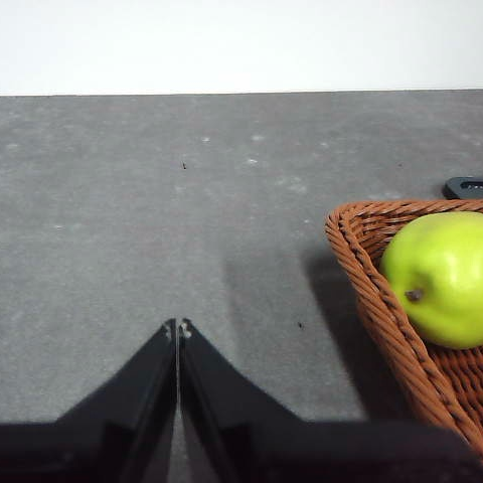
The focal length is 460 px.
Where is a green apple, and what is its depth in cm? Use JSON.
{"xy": [437, 261], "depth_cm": 23.1}
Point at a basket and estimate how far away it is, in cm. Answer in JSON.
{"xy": [444, 396], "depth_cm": 17.5}
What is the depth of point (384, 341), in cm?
21.0
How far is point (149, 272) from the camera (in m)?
0.348
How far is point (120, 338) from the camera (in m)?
0.291
